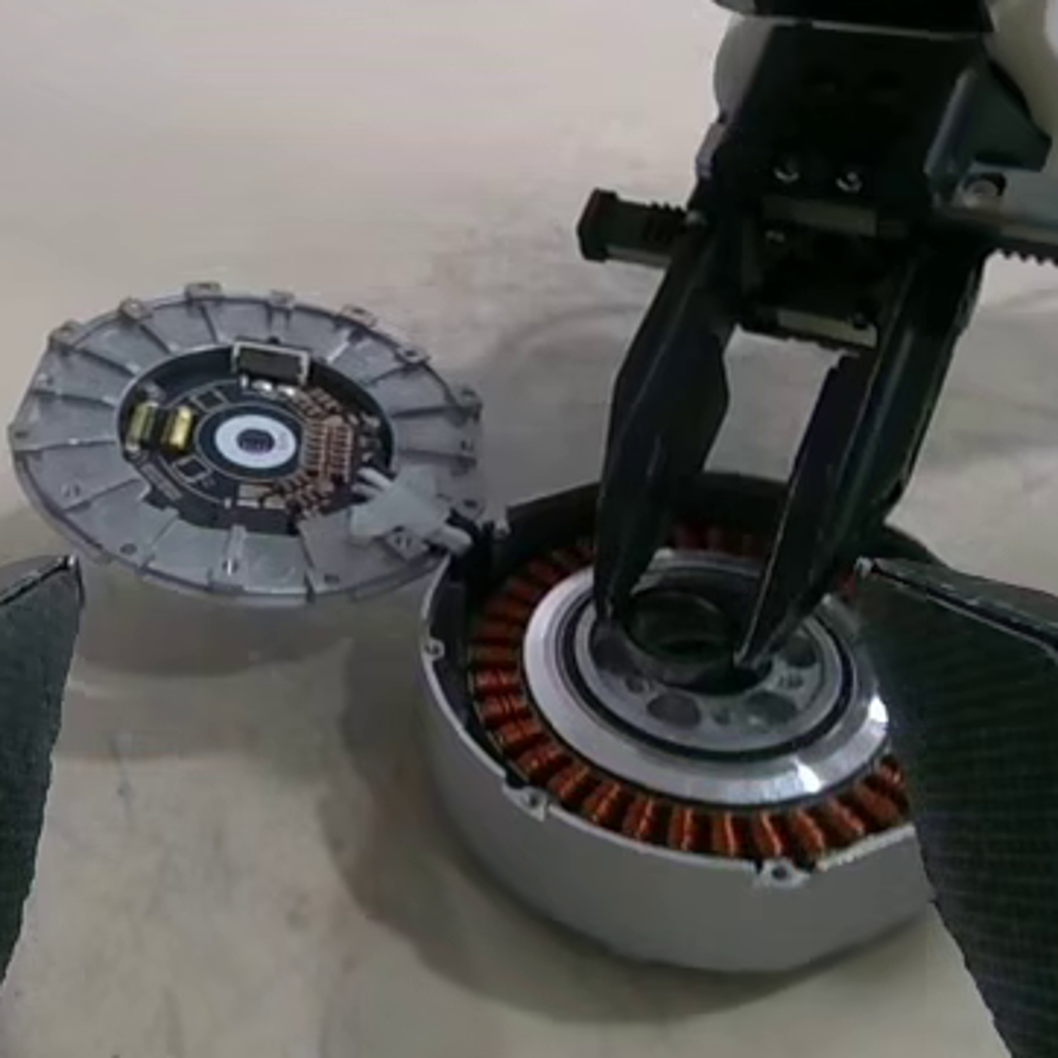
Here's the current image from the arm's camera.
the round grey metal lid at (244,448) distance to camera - 0.208 m
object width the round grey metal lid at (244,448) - 0.082 m
